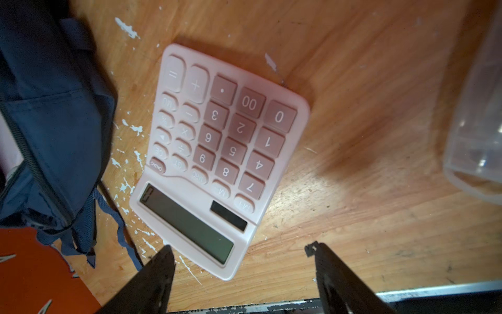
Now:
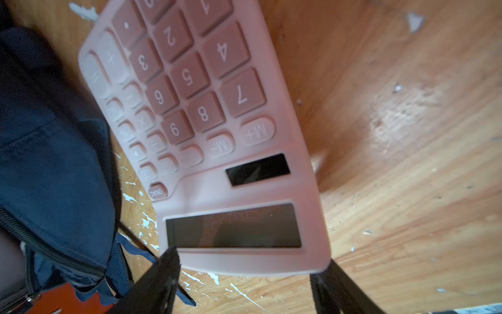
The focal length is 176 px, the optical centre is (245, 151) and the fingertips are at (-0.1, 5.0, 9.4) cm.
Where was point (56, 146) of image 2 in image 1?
[75, 107]
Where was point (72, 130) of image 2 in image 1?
[90, 99]
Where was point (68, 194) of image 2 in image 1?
[72, 144]
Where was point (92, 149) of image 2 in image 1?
[99, 116]
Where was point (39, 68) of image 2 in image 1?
[80, 50]
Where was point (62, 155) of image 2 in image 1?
[77, 115]
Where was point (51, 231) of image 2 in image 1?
[51, 167]
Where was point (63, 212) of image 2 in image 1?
[63, 156]
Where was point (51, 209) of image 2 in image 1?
[55, 151]
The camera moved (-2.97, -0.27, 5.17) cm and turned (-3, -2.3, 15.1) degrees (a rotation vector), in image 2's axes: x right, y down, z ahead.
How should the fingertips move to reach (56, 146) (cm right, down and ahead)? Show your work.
Same point in image 1: (75, 107)
Lens distortion: small, but non-square pixels can throw off triangulation
Estimated depth ≈ 12.5 cm
Right of the camera = (x − centre x) × depth / focal length = (56 − 245) × 12.5 / 176 = -13.4 cm
Down from the camera = (y − centre y) × depth / focal length = (146 − 151) × 12.5 / 176 = -0.4 cm
From the fingertips = (right, down, depth) − fingertips = (-13.4, -0.4, 12.5) − (-0.1, 5.0, 9.4) = (-13.3, -5.4, 3.1) cm
Between the fingers? no
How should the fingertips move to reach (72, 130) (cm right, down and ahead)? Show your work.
Same point in image 1: (90, 99)
Lens distortion: small
With the camera's turn undone = (90, 99) rotated by (3, 2.3, -15.1) degrees = (92, 132)
Disparity in x = 92 − 72 = 20 px
Pixels from centre = 92 − 245 = -153 px
Depth = (focal length × move right − pixels from centre × move ahead) / disparity = (176 × (-2.97) − (-153) × 5.17) / 20 = (-522.72 − (-791.01)) / 20 = 268.29 / 20 = 13.4 cm
Right of the camera = (x − centre x) × depth / focal length = (72 − 245) × 13.4 / 176 = -13.2 cm
Down from the camera = (y − centre y) × depth / focal length = (130 − 151) × 13.4 / 176 = -1.6 cm
From the fingertips = (right, down, depth) − fingertips = (-13.2, -1.6, 13.4) − (-0.1, 5.0, 9.4) = (-13.1, -6.6, 4.0) cm
Between the fingers? no
